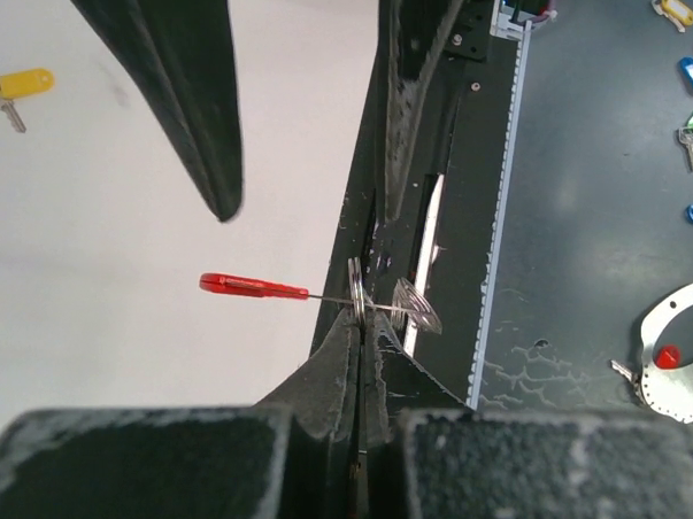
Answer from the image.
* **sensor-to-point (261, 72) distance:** 494 mm.
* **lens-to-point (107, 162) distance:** 459 mm.
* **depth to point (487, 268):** 485 mm.
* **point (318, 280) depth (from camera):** 469 mm.
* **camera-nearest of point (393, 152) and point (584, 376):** Point (393, 152).
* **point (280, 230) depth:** 471 mm.
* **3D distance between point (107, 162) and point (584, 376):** 500 mm.
